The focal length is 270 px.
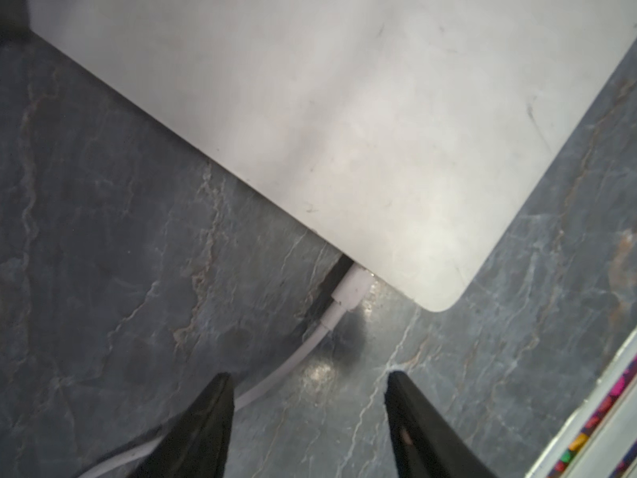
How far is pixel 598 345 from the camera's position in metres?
0.132

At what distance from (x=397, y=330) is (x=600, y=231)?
0.097m

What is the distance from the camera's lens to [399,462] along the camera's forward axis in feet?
0.289

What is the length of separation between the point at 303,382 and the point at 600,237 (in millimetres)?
143

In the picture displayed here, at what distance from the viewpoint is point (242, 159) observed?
104mm

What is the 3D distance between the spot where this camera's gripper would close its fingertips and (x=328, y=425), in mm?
40

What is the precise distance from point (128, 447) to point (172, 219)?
0.095 metres

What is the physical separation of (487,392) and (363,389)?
58mm

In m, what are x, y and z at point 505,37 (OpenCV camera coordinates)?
(0.072, -0.073, 0.107)

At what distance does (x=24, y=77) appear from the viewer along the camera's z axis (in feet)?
0.300

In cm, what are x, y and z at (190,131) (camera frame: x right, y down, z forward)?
(-5.0, -3.9, 10.0)

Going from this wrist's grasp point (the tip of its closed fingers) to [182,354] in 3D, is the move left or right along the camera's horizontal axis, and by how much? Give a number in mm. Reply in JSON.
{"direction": "left", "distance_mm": 52}

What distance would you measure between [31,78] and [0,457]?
0.146 meters

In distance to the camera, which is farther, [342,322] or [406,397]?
[342,322]

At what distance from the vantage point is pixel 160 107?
98 mm

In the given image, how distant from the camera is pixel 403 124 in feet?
0.354

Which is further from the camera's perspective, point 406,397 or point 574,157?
point 574,157

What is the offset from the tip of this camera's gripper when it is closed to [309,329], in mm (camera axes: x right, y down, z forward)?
(1, -13, 20)

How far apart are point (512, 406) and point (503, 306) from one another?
4.6cm

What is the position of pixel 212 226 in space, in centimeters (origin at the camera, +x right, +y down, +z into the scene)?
(-4.3, -0.5, 10.6)

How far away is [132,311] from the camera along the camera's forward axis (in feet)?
0.348

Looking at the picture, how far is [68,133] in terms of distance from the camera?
0.096m

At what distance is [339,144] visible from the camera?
10.7 cm

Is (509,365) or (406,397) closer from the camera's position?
(406,397)

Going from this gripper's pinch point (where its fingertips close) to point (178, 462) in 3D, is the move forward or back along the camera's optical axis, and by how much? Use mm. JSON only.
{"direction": "back", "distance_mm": 38}
